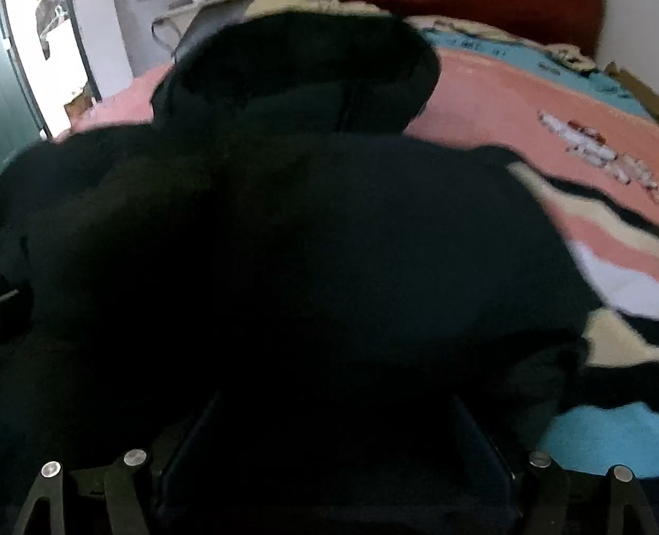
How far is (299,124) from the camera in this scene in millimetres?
257

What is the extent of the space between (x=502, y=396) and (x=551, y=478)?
0.052 m

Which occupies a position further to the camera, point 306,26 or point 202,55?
point 306,26

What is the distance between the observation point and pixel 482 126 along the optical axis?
0.367m

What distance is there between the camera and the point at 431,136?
34.0cm

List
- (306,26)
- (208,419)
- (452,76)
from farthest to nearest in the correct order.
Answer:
(452,76)
(306,26)
(208,419)

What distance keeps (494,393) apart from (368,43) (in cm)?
39.1

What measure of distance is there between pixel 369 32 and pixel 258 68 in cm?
14.2

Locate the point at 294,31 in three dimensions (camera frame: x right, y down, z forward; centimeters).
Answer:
(-4.5, -29.9, 32.8)

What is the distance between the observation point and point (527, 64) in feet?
2.175

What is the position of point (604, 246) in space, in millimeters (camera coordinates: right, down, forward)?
(252, -28, 220)

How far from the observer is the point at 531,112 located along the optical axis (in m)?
0.430

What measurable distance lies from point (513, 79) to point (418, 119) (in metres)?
0.412

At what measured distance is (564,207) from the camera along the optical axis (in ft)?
0.817

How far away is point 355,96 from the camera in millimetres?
260

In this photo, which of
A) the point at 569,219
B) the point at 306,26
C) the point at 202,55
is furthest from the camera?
the point at 306,26

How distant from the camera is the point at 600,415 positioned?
117 millimetres

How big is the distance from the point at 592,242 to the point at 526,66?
758mm

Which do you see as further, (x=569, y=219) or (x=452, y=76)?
(x=452, y=76)

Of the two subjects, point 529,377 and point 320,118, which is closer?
point 529,377

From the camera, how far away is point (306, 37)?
0.334 m

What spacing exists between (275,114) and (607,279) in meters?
0.313

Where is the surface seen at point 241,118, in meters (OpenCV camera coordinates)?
(-0.079, -0.136, 0.265)
